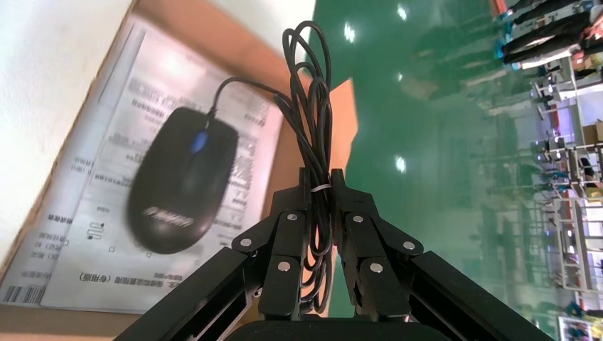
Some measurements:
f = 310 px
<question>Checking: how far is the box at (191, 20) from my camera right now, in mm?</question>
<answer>Around 242 mm.</answer>
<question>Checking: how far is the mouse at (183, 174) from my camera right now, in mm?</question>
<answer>Around 245 mm.</answer>
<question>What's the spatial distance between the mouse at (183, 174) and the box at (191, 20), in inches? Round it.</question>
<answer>Around 5 in.</answer>
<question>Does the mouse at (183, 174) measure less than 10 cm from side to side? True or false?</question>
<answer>True.</answer>
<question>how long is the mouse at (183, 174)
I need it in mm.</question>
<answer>Around 115 mm.</answer>
